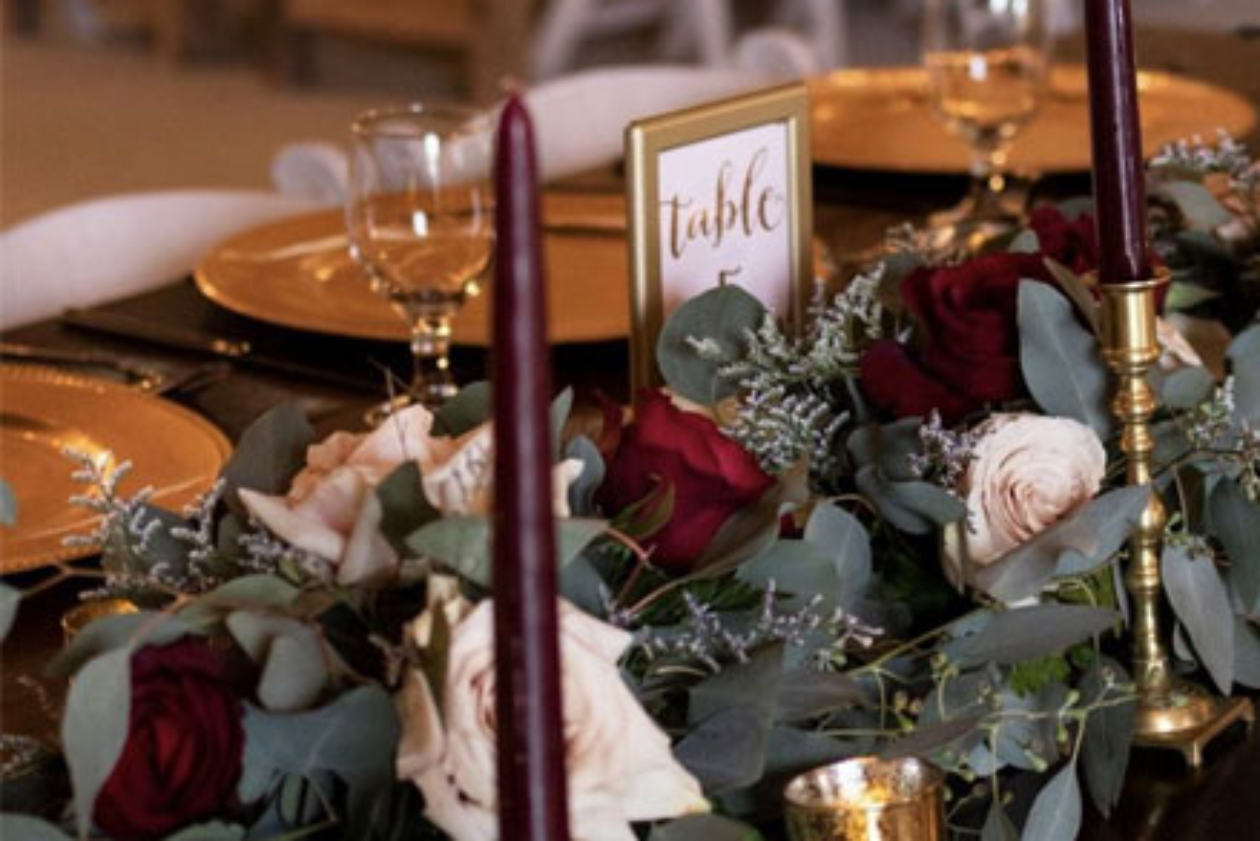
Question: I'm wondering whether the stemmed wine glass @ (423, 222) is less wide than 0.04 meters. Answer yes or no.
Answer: no

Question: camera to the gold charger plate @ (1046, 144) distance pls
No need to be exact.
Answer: 2.9 meters

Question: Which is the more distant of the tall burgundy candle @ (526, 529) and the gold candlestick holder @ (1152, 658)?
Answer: the gold candlestick holder

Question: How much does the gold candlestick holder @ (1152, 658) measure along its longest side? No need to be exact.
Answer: 0.2 meters

